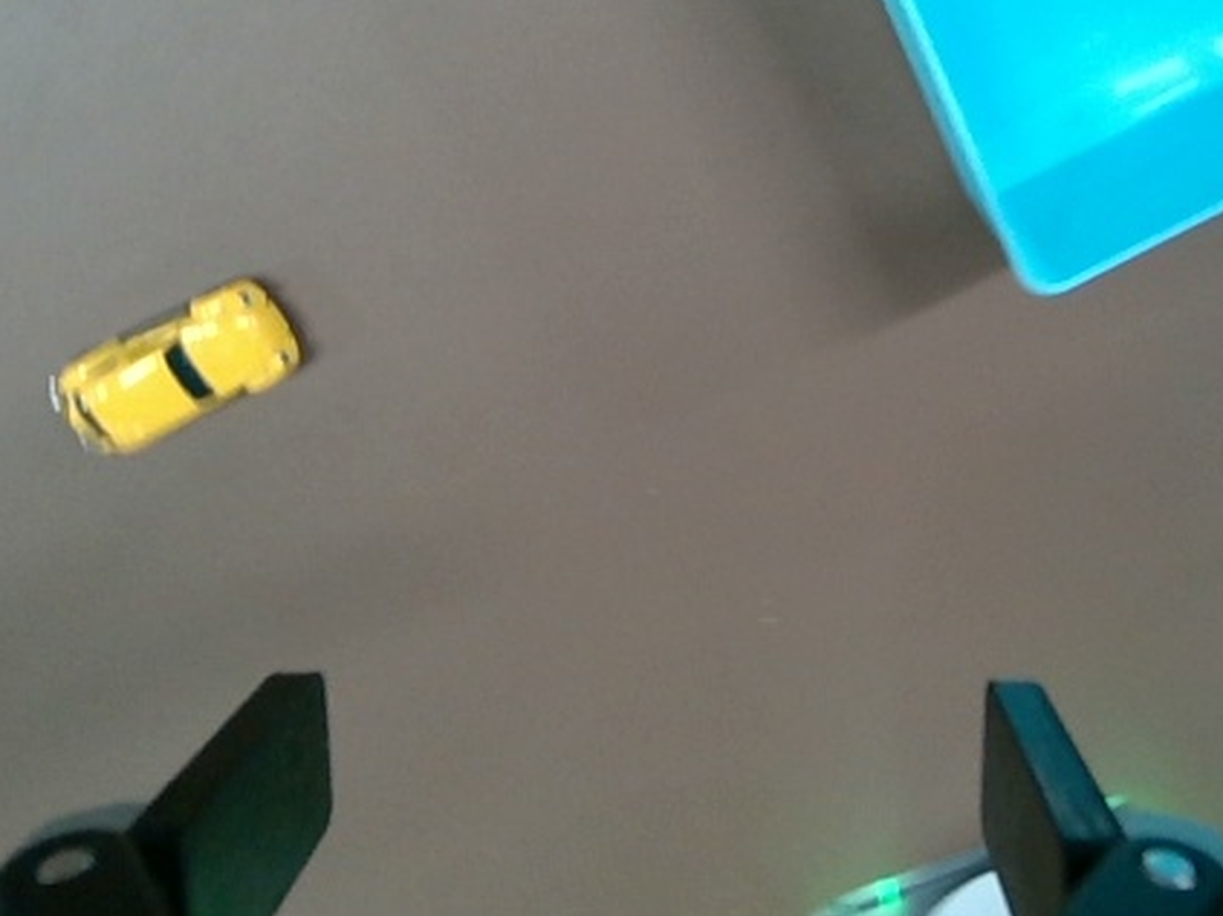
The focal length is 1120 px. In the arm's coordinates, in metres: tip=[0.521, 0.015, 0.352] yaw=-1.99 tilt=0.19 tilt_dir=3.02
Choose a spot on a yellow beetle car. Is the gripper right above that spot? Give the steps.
Yellow beetle car: at (166, 374)
Going straight down, the gripper lands at: (662, 197)
Gap right in the picture ≈ -0.218 m
Gap up in the picture ≈ -0.066 m
Picture right, in the arm's axes = (cos(yaw), sin(yaw)) = (cos(-1.99), sin(-1.99)) = (-0.407, -0.913)
Picture up, in the arm's axes = (-sin(yaw), cos(yaw)) = (0.913, -0.407)
Move = gap right · picture right + gap up · picture up = -0.218 · (-0.407, -0.913) + (-0.066) · (0.913, -0.407) = (0.028, 0.226) m
Goal = tip + move = (0.521, 0.015) + (0.028, 0.226) = (0.549, 0.241) m
Distance to move = √(0.028² + 0.226²) = 0.228 m
Lined up (within 0.02 m)? 0.228 ≥ 0.02, so no
